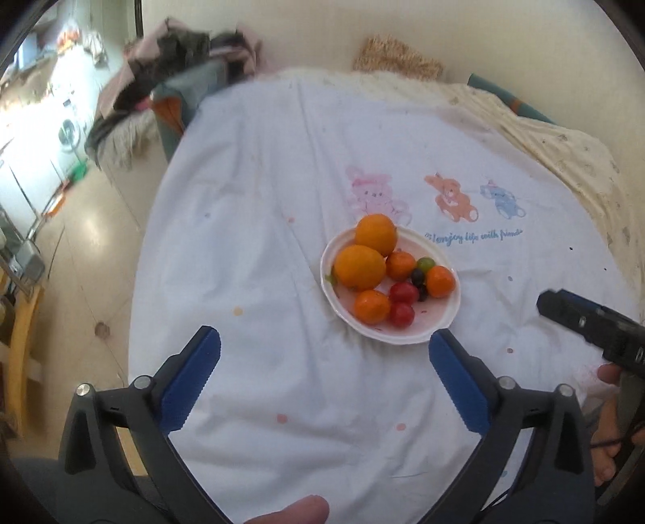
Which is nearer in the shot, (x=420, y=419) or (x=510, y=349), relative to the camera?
(x=420, y=419)

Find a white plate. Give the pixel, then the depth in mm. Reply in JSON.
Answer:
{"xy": [440, 323], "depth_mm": 282}

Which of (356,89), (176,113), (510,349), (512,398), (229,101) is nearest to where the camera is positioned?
(512,398)

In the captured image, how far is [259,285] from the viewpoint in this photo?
0.948 feet

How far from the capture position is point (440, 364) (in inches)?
3.60

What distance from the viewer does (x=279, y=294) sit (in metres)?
0.289

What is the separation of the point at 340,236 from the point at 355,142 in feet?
0.992

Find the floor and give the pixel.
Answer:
[101,250]

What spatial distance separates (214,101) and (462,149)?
2.192ft

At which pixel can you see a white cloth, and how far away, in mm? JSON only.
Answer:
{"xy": [262, 202], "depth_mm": 382}

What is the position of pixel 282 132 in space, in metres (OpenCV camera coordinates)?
(-0.094, -0.289, 0.509)

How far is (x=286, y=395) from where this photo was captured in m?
0.218

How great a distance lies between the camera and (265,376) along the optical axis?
227 mm

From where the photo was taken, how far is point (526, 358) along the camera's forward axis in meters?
0.252

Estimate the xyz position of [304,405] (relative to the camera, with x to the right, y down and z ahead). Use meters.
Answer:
(-0.019, 0.145, 0.215)

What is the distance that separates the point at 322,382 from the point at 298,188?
312 millimetres

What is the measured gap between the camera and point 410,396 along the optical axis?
9.37 inches

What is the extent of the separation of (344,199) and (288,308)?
0.745ft

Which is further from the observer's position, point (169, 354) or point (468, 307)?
point (468, 307)

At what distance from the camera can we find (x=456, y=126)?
0.694 metres

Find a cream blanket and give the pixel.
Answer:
(556,137)
